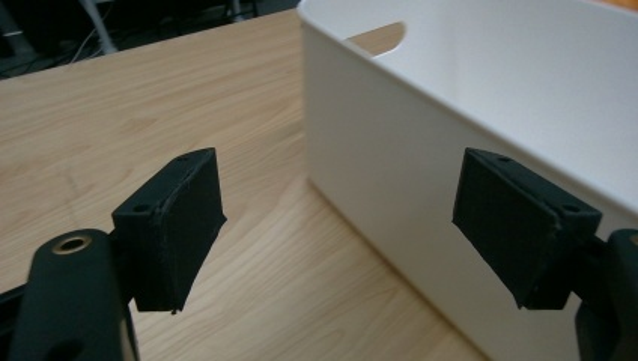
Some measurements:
camera range to the spot at (215, 205) = 96 mm
pixel of the bin wall = (405, 164)
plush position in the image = plush not visible
